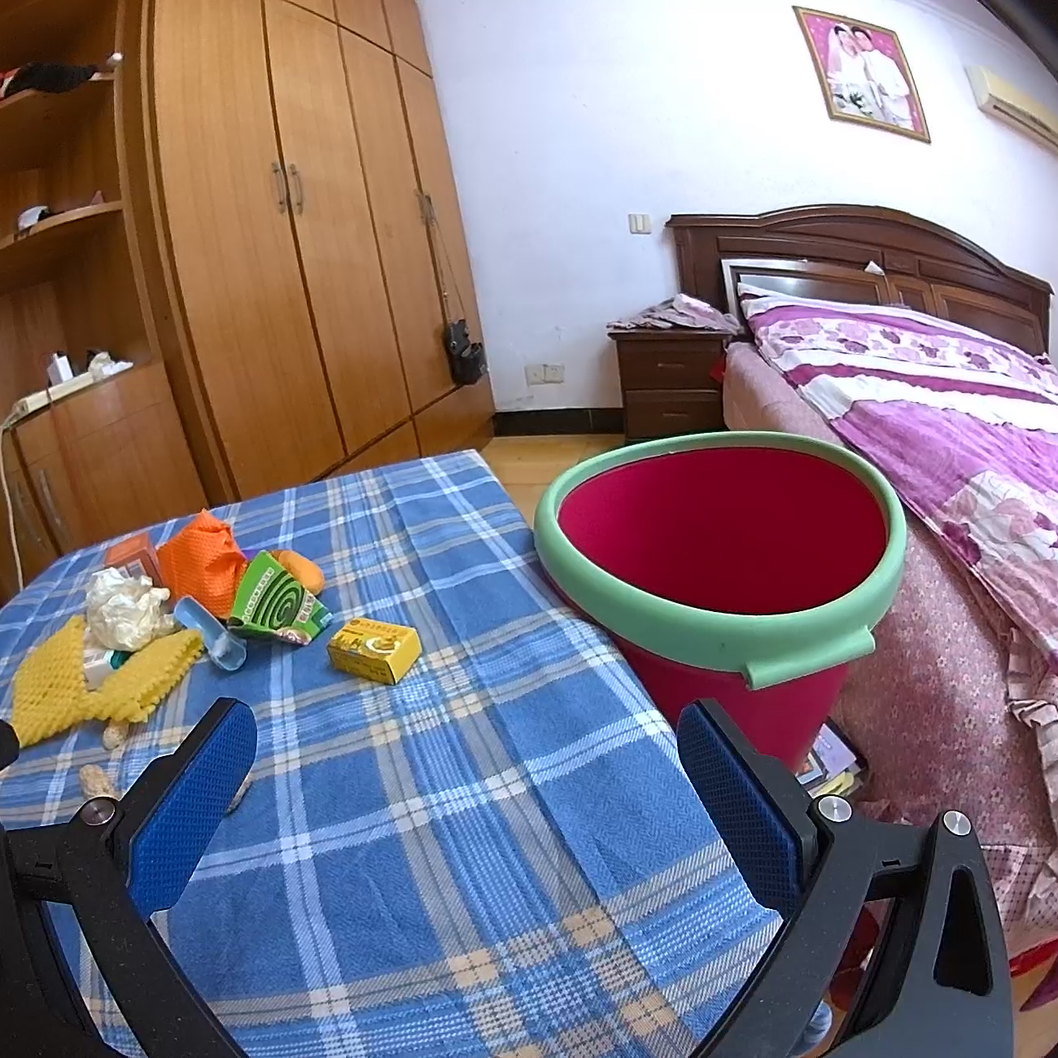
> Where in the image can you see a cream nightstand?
not in the image
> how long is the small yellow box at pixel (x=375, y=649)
0.046 m
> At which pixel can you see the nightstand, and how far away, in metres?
(x=671, y=379), 1.689 m
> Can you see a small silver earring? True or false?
false
